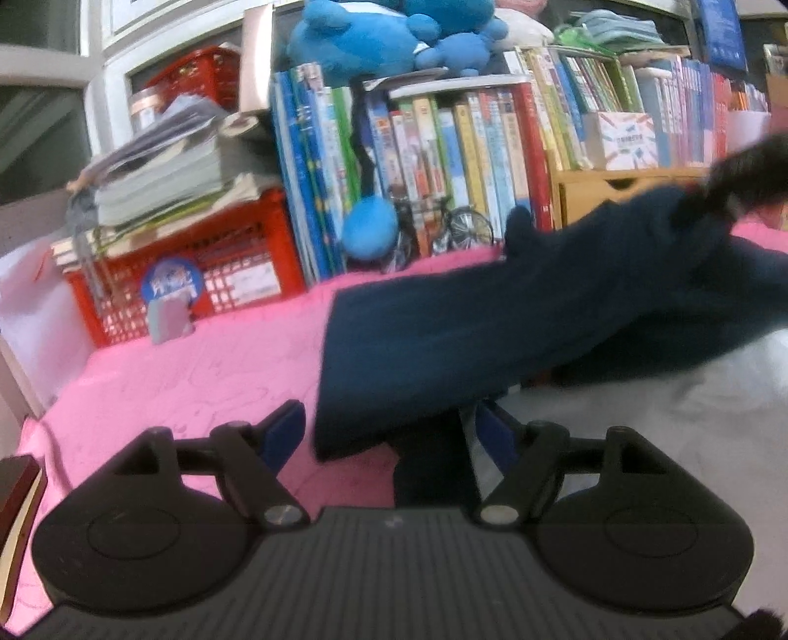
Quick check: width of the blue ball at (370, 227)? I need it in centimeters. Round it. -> 6 cm.
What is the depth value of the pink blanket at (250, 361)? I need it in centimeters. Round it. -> 31 cm.
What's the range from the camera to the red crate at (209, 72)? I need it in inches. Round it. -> 14 in.
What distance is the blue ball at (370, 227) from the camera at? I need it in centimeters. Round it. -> 41 cm.
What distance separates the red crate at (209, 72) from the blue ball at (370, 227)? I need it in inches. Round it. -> 12 in.
